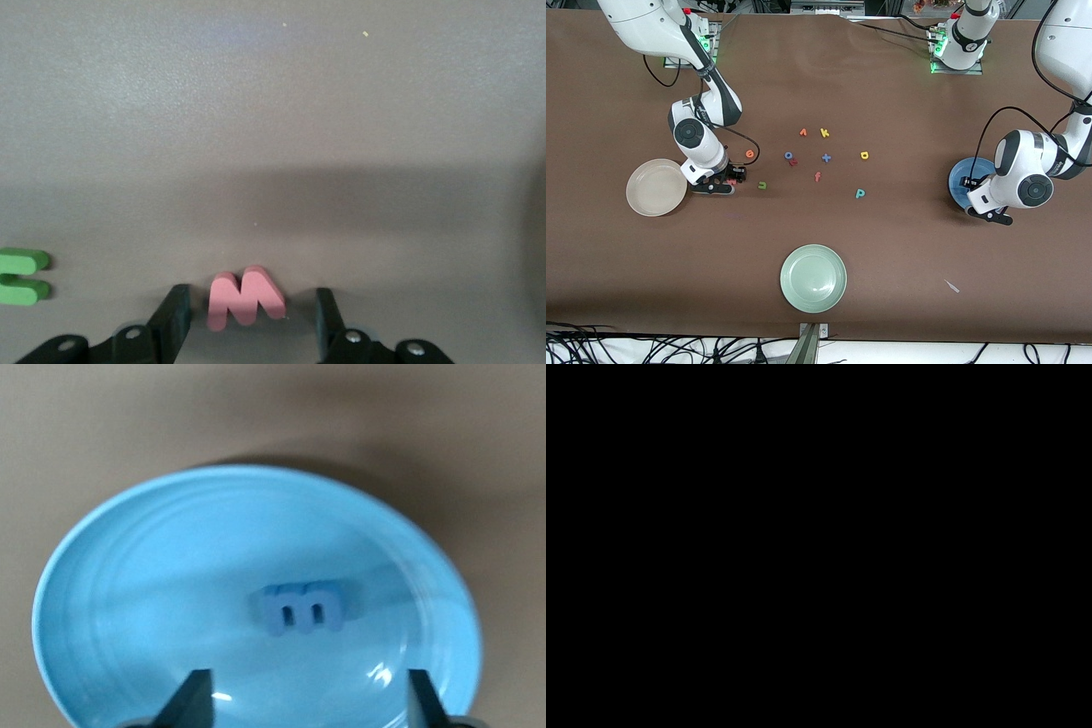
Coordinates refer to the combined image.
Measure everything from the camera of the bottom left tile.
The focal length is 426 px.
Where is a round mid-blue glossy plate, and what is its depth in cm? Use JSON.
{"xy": [136, 587], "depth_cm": 19.1}
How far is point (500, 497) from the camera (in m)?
0.179
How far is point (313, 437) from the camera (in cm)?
16.8
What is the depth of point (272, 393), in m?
0.161
